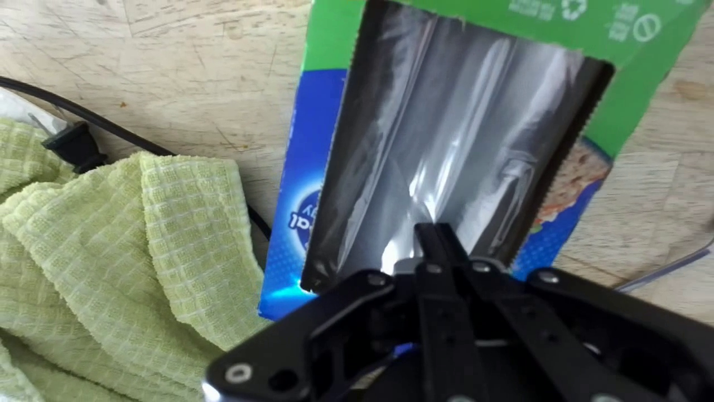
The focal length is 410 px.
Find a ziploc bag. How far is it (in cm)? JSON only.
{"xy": [454, 119], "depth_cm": 15.7}
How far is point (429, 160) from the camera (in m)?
0.167
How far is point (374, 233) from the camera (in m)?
0.187
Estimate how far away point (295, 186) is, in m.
0.179
